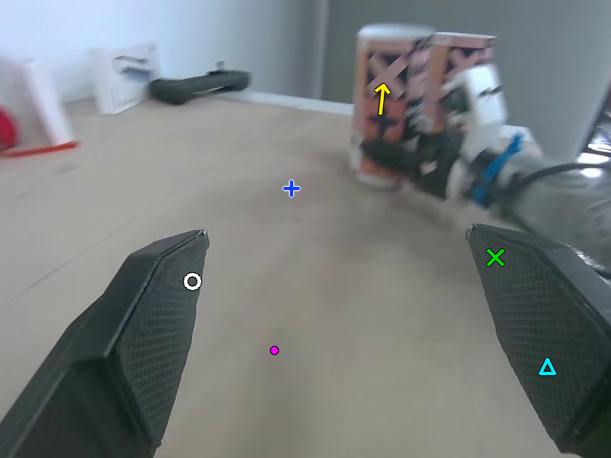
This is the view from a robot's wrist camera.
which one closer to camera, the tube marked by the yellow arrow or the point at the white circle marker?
the point at the white circle marker
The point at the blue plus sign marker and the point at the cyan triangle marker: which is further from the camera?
the point at the blue plus sign marker
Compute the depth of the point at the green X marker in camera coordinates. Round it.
9 cm
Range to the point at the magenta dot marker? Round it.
21 cm
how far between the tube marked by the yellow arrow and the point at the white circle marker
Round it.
33 cm
